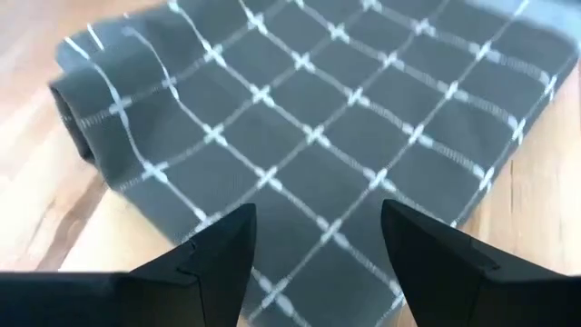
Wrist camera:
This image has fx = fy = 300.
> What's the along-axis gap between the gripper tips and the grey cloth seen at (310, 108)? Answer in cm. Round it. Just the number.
7
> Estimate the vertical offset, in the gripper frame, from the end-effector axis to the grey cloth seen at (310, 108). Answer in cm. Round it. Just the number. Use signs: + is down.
-3
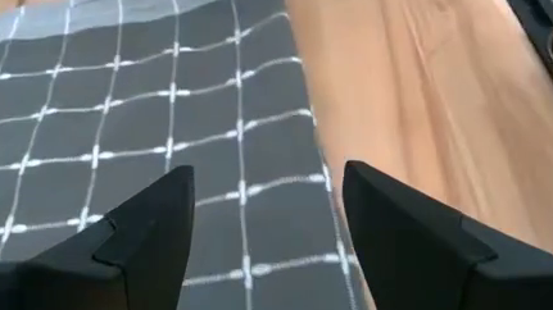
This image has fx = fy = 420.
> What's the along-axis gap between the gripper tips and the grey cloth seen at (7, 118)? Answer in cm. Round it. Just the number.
12
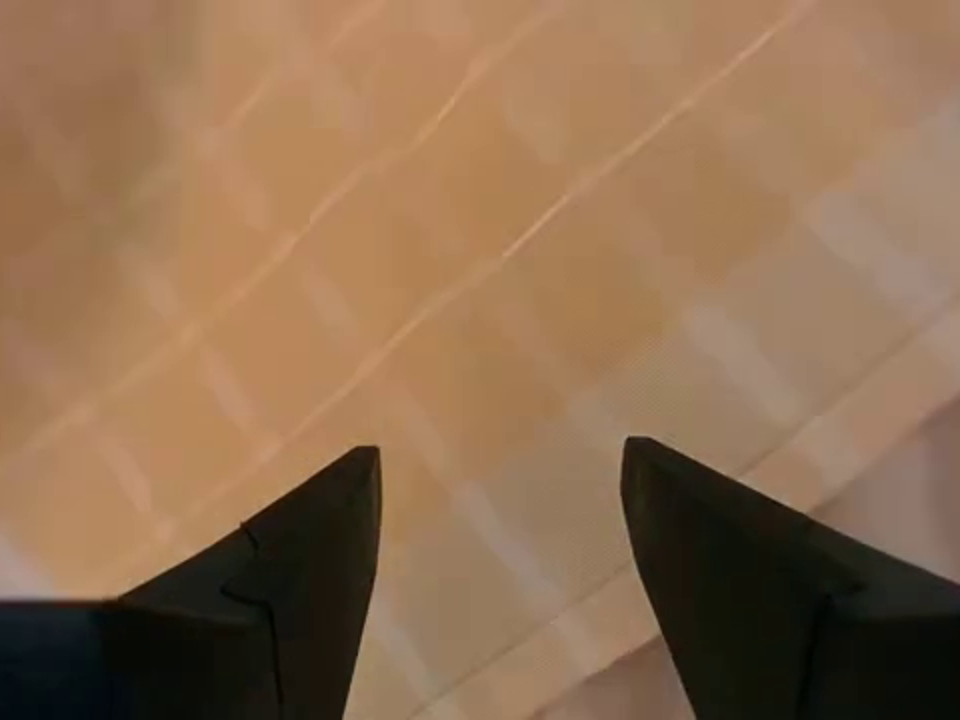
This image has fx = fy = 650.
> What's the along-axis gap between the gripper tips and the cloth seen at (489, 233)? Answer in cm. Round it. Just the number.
5
